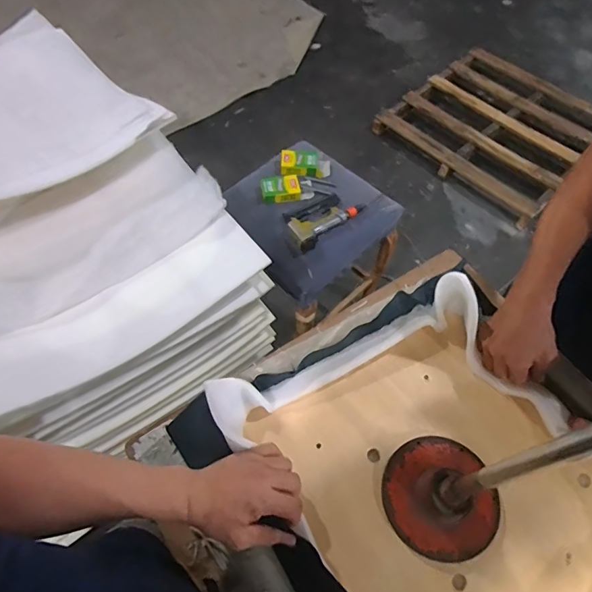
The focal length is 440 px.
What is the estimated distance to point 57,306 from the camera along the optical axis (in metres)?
0.810

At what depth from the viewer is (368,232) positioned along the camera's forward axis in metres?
1.316

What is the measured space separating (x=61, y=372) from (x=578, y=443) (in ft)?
2.424

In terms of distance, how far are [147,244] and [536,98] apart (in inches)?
95.63

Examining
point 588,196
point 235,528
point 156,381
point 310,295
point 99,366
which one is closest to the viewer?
point 235,528

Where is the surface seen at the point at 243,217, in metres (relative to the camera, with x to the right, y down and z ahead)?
(-0.162, -0.242, 1.360)

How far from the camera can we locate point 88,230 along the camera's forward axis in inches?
36.69

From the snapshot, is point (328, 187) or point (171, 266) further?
point (328, 187)

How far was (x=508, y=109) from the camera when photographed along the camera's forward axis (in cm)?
250.3

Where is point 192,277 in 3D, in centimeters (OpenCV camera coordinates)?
(-20.6, -3.6, 87.5)

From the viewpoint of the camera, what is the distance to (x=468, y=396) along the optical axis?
65.3cm

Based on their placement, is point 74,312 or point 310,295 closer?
point 74,312

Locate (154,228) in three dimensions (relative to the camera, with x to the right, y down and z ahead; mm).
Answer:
(-288, -137, 896)

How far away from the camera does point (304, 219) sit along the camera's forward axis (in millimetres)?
1313

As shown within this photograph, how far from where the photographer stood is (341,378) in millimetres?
655

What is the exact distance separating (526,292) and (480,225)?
67.63 inches

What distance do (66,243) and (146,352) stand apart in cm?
29.8

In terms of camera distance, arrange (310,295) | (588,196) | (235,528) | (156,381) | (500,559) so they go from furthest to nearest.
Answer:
(310,295) → (156,381) → (588,196) → (500,559) → (235,528)

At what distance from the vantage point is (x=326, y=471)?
1.949ft

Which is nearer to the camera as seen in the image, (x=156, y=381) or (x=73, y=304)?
(x=73, y=304)

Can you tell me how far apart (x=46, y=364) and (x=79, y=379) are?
0.060 meters

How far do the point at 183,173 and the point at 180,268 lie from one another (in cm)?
29.4

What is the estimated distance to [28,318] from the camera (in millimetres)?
779
